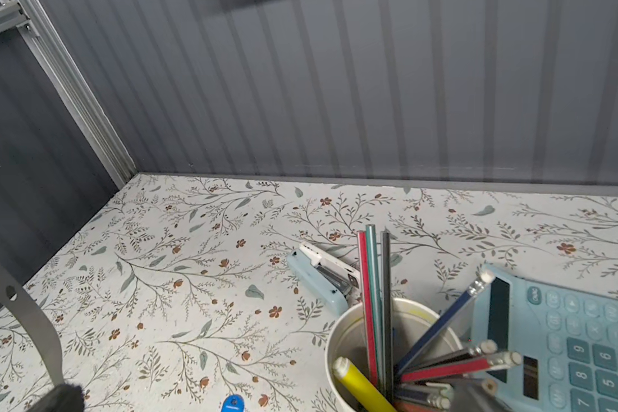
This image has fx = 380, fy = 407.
<question>In image terms, which way, right or left, should the gripper shift to go from the pale blue calculator over to the stapler?</question>
<answer>Left.</answer>
<question>Relative to the pale blue calculator, is steering to the left a move away from or toward it?</question>
<answer>Away from.</answer>
<question>Sweeping your gaze down the frame from its upper edge, which would you notice first, the stapler or the pale blue calculator?</question>
<answer>The stapler.</answer>
<question>Going to the stapler and then back again, does the gripper move leftward first, in the camera's view?</question>
<answer>No.</answer>
<question>In image coordinates where y increases downward, which object has the bigger y value: the stapler or the pale blue calculator?</question>
<answer>The pale blue calculator.</answer>
<question>If a second camera were placed far out along the first camera's view direction, facing back at it, which object would it see as more distant, the pale blue calculator or the stapler?</question>
<answer>The pale blue calculator.</answer>
